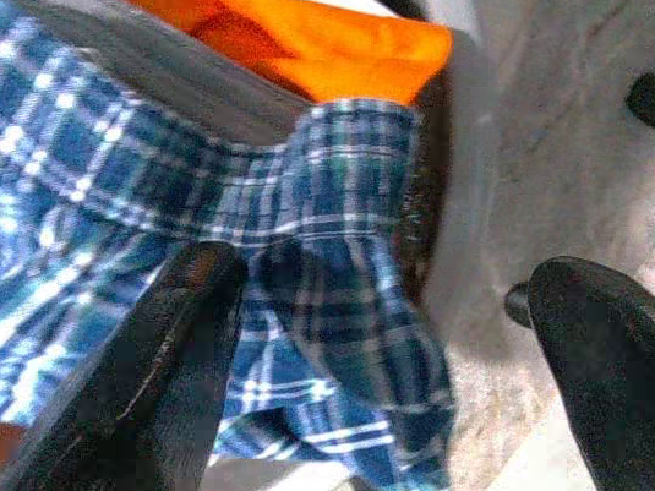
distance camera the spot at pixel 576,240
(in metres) Around 0.686 metres.
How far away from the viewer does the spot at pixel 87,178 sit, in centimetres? Depth: 11.5 centimetres.
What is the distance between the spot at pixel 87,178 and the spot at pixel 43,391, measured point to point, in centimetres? It's about 5.1 centimetres.
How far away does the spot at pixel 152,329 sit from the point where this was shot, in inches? Roughly 2.7 inches from the viewpoint.
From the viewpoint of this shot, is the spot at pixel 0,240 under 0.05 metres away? No
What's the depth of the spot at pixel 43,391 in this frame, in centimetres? Maybe 11.8 centimetres.
